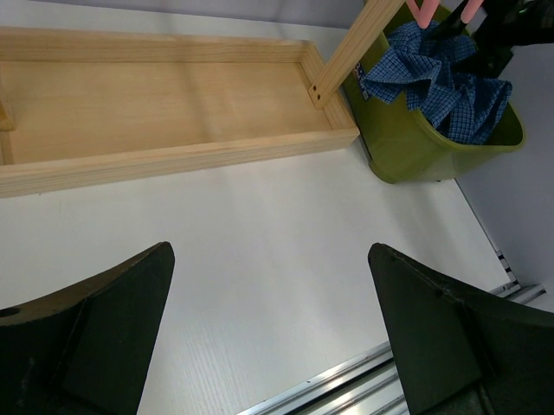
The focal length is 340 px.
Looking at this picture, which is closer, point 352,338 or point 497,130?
point 352,338

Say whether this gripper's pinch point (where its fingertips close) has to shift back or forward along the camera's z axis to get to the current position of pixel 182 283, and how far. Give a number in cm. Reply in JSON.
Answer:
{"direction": "forward", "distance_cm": 30.4}

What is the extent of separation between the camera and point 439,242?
26.21 inches

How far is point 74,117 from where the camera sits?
49.2 cm

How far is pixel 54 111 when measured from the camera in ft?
1.588

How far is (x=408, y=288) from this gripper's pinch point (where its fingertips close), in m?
0.059

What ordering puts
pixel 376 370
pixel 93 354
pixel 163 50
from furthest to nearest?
1. pixel 163 50
2. pixel 376 370
3. pixel 93 354

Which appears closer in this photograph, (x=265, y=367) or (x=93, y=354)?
(x=93, y=354)

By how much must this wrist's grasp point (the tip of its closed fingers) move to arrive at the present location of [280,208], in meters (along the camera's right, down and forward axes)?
(0.005, -0.022, 0.409)

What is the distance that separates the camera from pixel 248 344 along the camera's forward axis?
45.1 centimetres

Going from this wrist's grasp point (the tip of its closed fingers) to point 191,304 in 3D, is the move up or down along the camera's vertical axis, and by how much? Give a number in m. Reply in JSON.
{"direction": "down", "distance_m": 0.106}

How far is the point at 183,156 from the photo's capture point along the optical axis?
1.589 ft

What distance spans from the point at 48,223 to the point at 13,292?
89 millimetres

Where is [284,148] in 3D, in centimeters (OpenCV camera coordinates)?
(1.0, -10.6, 57.3)

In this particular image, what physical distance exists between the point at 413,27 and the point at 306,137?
28.8 centimetres

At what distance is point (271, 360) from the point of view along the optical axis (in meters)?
0.454

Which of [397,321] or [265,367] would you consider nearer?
[397,321]

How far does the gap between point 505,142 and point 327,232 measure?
40.3 centimetres

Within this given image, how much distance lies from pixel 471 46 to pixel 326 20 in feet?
1.258

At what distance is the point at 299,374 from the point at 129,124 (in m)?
0.446

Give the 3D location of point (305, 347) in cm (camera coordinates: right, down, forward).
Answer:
(3.9, 19.5, 47.7)

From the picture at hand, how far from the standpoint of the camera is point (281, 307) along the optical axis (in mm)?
489

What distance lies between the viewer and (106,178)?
1.507 feet

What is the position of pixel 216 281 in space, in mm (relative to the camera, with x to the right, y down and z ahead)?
(-86, 99, 470)

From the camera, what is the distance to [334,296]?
528 millimetres

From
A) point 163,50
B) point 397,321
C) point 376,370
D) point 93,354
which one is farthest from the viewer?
point 163,50

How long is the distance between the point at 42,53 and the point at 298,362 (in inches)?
23.11
